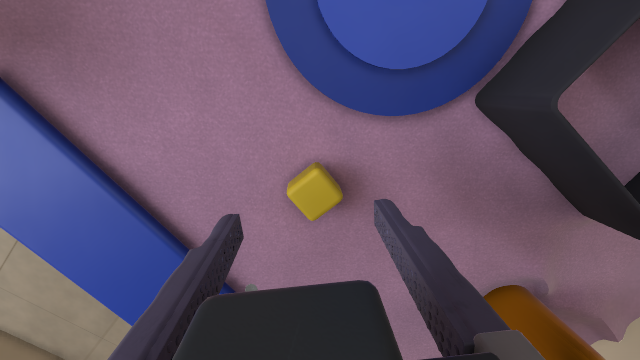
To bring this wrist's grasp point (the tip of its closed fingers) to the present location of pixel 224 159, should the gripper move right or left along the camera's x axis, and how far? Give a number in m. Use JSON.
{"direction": "left", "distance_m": 0.070}

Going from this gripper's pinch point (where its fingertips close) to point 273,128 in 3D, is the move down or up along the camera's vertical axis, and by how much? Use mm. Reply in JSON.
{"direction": "up", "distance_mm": 65}

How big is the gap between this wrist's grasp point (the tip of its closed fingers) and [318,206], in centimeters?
4.2

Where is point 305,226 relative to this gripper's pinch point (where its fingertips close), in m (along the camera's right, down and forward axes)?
(-0.006, 0.017, 0.074)

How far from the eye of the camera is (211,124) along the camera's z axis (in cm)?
21.1

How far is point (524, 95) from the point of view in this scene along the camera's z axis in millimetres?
163

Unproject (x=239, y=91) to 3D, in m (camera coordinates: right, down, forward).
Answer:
(-0.061, -0.067, 0.205)

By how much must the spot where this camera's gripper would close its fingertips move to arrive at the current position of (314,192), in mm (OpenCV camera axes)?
(3, -15, 37)

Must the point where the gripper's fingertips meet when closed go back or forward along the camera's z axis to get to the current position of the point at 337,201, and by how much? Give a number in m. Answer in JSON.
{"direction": "forward", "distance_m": 0.041}

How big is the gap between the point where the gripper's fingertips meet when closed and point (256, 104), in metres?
0.101

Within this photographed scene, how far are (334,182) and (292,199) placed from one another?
36 millimetres

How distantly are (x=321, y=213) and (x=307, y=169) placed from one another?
0.036 m

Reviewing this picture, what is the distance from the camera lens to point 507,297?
25.7 centimetres

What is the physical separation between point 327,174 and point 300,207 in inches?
1.29

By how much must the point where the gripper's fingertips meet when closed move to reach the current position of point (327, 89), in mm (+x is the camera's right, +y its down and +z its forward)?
(13, -90, 32)

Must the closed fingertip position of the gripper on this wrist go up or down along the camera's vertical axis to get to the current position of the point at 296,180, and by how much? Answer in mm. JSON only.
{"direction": "up", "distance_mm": 24}

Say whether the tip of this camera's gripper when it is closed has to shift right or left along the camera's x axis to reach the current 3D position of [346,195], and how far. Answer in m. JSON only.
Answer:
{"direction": "right", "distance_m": 0.030}

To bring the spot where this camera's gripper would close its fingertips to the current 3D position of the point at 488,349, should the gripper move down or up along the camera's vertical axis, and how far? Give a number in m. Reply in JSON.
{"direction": "down", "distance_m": 0.017}

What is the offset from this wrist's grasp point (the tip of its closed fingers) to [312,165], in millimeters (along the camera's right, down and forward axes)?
(1, -35, 46)

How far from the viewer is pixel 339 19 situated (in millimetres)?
182
